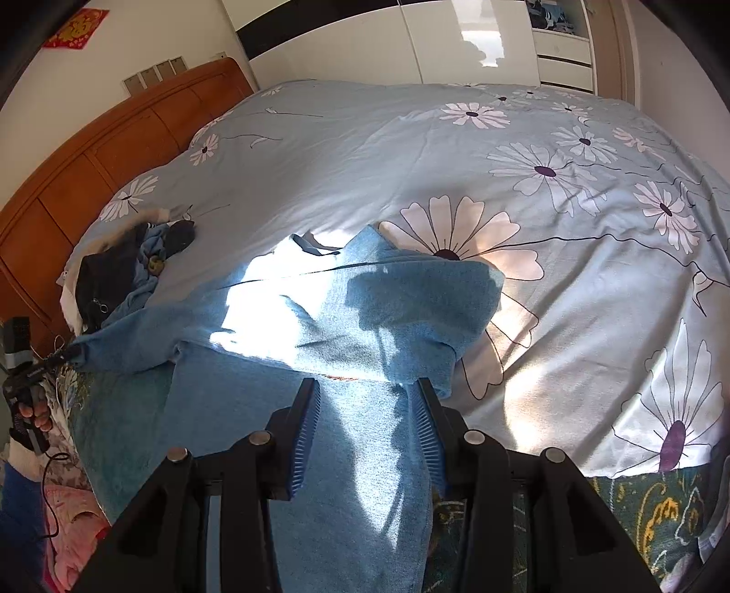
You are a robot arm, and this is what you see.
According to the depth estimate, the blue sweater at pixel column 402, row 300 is 0.207m from the camera.
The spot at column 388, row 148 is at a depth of 0.489m.
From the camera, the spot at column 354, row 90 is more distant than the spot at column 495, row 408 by 0.808m.
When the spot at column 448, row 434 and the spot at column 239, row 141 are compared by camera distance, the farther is the spot at column 239, row 141.
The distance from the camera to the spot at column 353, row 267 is 0.248m.
